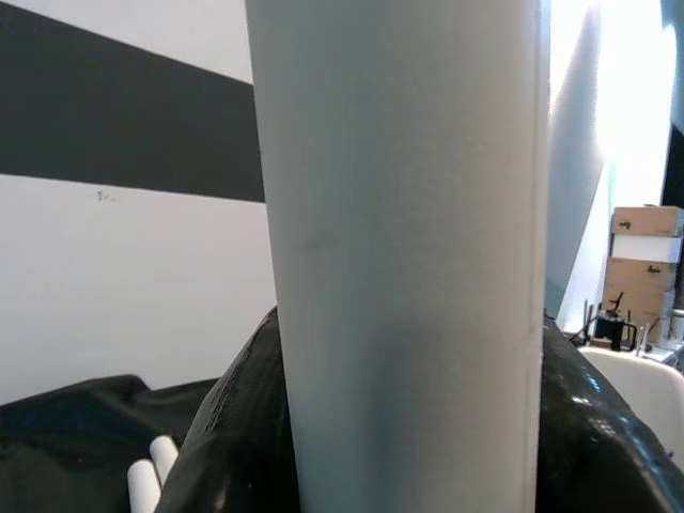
the point at (271,351) depth value	7.0 cm
the point at (289,457) depth value	6.2 cm
est. distance the point at (289,457) to the point at (105,213)	71.4 cm
nearer of the point at (105,213) and the point at (232,409)	the point at (232,409)
distance from the point at (232,409) to the point at (271,351)	1.1 cm
the point at (299,468) depth from viewpoint	6.2 cm
